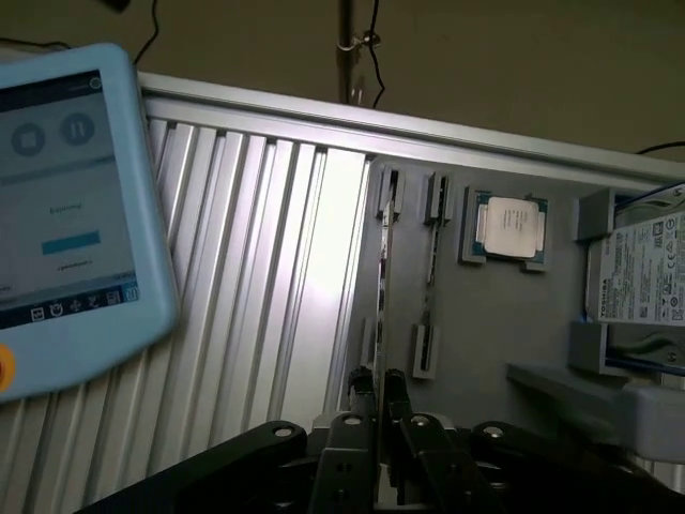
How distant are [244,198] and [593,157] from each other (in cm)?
27.5

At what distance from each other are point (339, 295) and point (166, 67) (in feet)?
3.98

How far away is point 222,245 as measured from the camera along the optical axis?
12.53 inches

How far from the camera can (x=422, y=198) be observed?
1.038 ft

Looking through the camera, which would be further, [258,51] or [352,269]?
[258,51]

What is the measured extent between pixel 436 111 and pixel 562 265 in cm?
102.7

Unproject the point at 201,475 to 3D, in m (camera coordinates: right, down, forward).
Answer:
(-0.027, 0.041, 0.081)

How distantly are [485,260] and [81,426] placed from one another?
0.31 meters

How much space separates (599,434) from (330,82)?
3.867ft

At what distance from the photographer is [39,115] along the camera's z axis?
28.6cm

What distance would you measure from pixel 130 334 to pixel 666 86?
63.45 inches

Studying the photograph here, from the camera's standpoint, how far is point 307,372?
309 mm

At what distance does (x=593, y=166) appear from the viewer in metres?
0.33

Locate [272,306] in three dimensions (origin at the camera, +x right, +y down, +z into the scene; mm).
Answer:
(-52, 33, 314)

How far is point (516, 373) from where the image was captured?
11.33 inches

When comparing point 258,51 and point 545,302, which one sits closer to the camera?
point 545,302

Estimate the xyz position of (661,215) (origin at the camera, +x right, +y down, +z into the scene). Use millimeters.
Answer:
(184, -26, 239)

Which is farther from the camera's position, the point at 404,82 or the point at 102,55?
the point at 404,82

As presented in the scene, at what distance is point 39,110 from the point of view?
286 mm

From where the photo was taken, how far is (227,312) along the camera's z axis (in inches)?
12.27

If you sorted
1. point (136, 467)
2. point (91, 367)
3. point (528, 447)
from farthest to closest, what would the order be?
point (136, 467)
point (91, 367)
point (528, 447)

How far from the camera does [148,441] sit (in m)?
0.30

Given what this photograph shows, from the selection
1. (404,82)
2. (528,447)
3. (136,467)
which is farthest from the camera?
(404,82)
